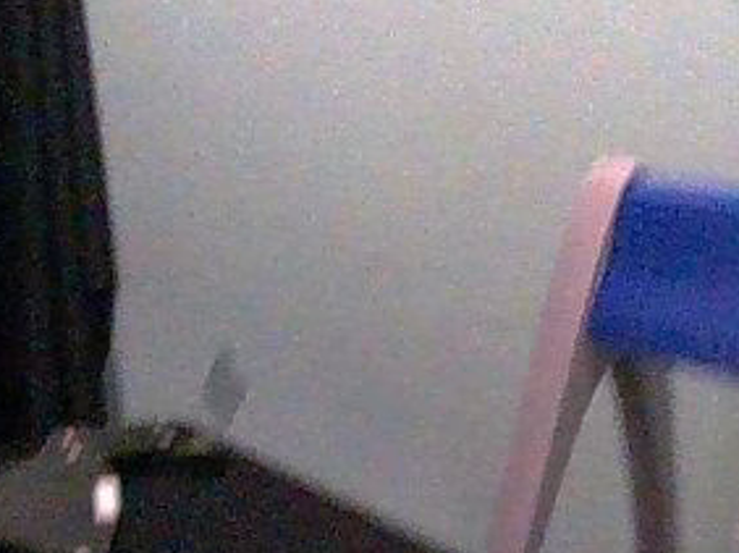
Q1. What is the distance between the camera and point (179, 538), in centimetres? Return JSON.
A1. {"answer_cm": 70}

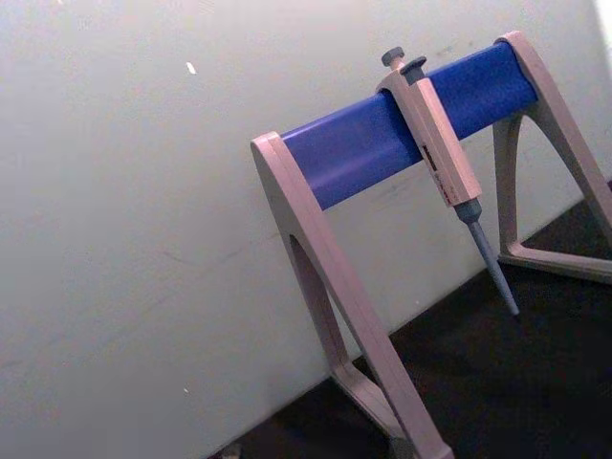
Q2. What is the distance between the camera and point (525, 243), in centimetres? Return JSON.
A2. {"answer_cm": 38}

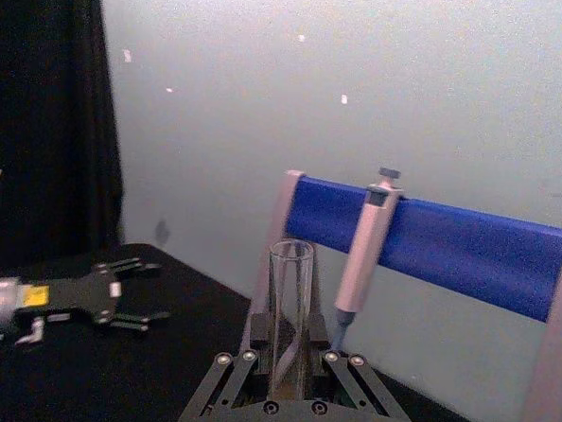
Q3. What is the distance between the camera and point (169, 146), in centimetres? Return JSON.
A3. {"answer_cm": 81}

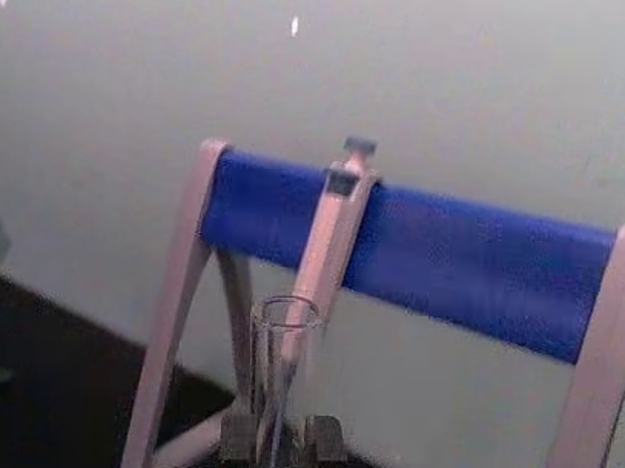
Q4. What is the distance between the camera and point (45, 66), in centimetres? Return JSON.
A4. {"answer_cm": 69}

